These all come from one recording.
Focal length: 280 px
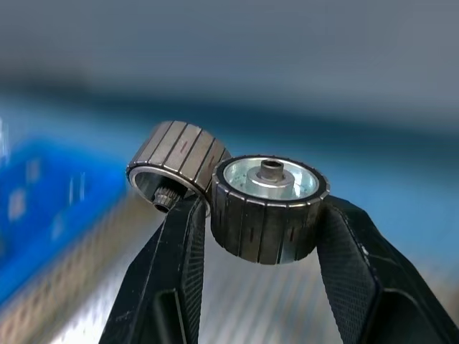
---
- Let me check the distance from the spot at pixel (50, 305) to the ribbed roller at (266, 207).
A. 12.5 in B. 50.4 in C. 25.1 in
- A. 12.5 in
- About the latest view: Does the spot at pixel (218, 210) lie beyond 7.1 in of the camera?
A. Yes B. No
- B. No
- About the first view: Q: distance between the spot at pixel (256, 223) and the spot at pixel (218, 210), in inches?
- 0.5 in
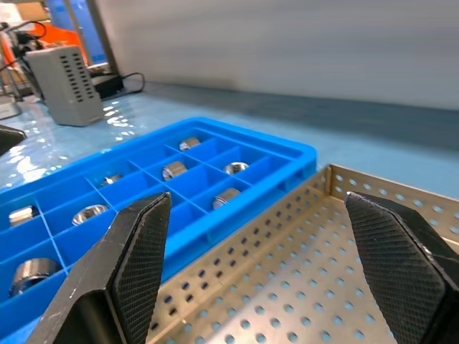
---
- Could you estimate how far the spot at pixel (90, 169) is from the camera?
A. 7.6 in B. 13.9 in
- B. 13.9 in
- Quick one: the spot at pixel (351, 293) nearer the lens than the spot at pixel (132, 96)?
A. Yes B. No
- A. Yes
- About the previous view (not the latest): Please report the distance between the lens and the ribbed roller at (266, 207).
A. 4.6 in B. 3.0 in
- B. 3.0 in
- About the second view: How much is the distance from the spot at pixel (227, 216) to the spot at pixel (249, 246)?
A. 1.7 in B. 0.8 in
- A. 1.7 in
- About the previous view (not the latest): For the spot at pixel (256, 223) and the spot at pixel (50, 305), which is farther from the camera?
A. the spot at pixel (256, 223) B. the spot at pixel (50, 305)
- B. the spot at pixel (50, 305)
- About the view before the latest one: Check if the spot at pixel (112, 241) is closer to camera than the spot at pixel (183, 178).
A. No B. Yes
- A. No
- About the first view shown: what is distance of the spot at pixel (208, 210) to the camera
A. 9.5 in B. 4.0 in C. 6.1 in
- B. 4.0 in
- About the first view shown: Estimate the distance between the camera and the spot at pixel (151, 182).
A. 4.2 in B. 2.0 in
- A. 4.2 in
